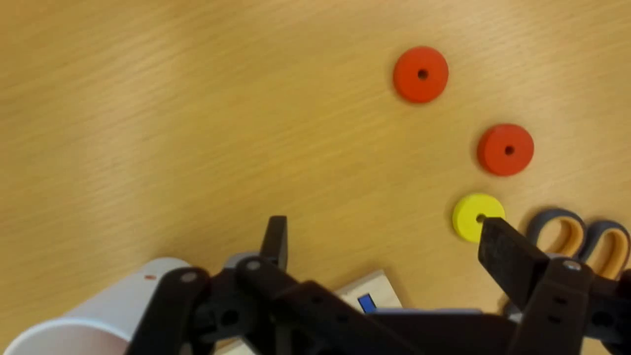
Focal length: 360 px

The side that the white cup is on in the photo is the left.
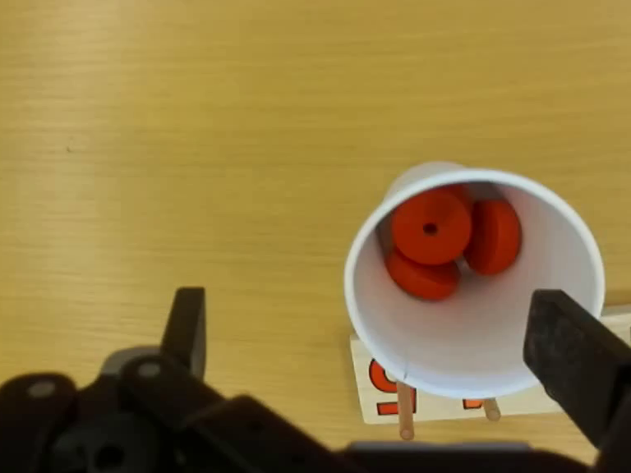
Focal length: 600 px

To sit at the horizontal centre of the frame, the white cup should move left.
